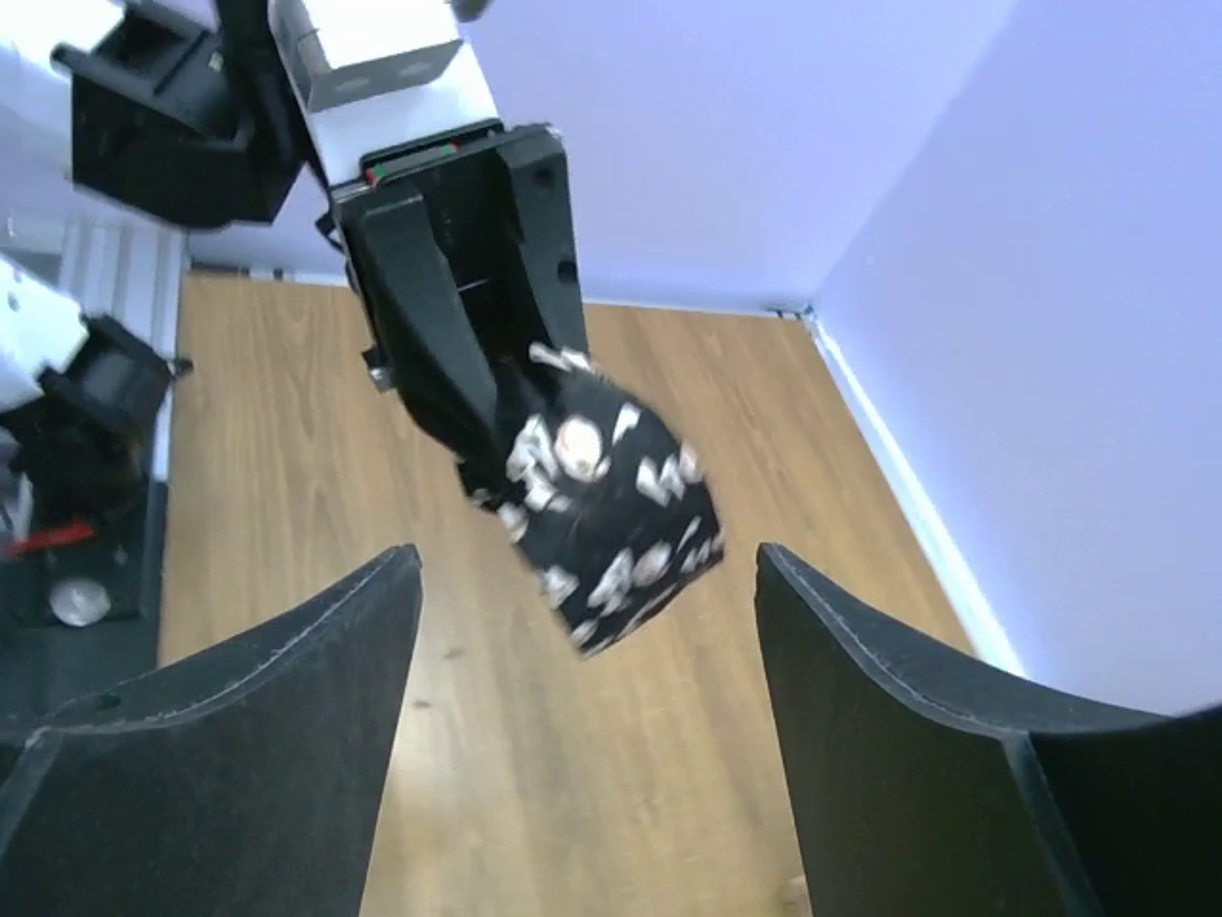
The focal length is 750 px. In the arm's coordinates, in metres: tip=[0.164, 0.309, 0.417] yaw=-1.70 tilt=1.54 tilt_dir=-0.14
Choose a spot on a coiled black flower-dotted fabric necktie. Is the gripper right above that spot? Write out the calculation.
Coiled black flower-dotted fabric necktie: pixel (600, 497)
Where the gripper would land: (387, 894)
Error right in the picture ~ 0.024 m
Error up in the picture ~ 0.064 m
Picture right, in the arm's axes = (cos(yaw), sin(yaw)) = (cos(-1.70), sin(-1.70)) = (-0.129, -0.992)
Picture up, in the arm's axes = (-sin(yaw), cos(yaw)) = (0.992, -0.129)
Move = error right * picture right + error up * picture up = 0.024 * (-0.129, -0.992) + 0.064 * (0.992, -0.129) = (0.060, -0.032) m
New position = tip + move = (0.164, 0.309) + (0.060, -0.032) = (0.224, 0.277) m
Distance to move = sqrt(0.060**2 + (-0.032)**2) = 0.068 m
Lined up (within 0.02 m)? 0.068 >= 0.02, so no
